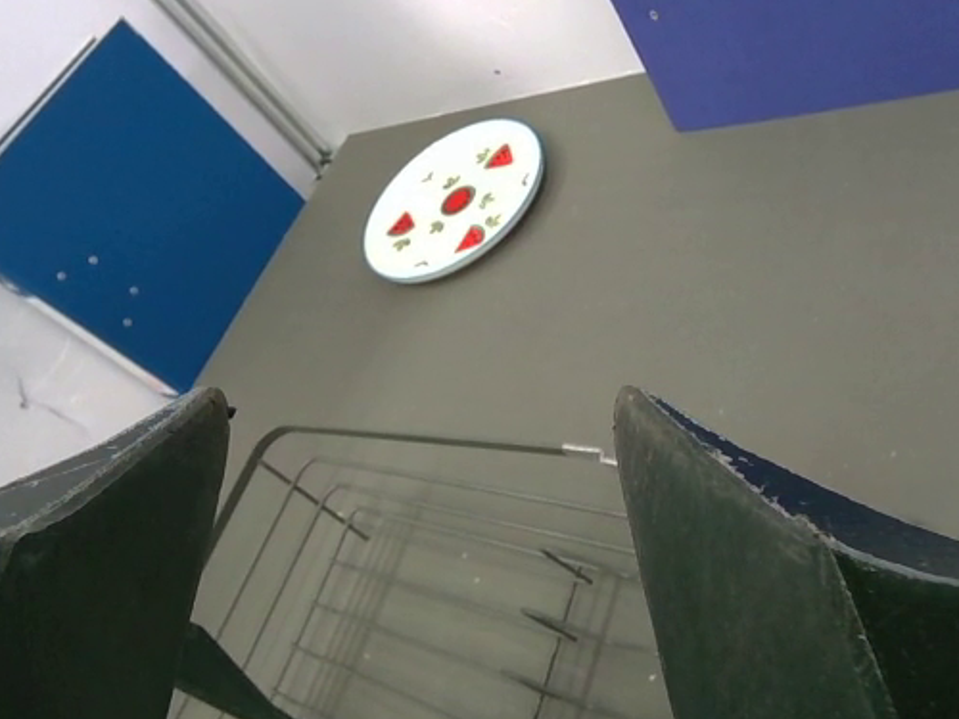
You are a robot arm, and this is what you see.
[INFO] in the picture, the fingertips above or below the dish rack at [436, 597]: above
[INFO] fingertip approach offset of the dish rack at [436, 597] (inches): 3.5
